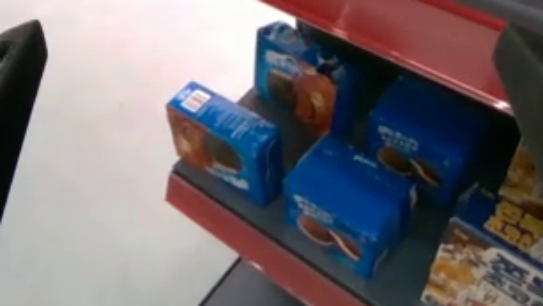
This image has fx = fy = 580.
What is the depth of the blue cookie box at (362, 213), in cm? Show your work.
True size ≈ 12.4 cm
Opposite edges: (297, 166), (399, 239)
Size in pixels = √((399 - 297)² + (239 - 166)²) = 125 px
Depth = focal length · true size / size in pixels = 580 · 12.4 / 125 = 57.5 cm
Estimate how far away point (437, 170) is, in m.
0.611
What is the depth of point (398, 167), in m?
0.651
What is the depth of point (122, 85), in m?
1.509
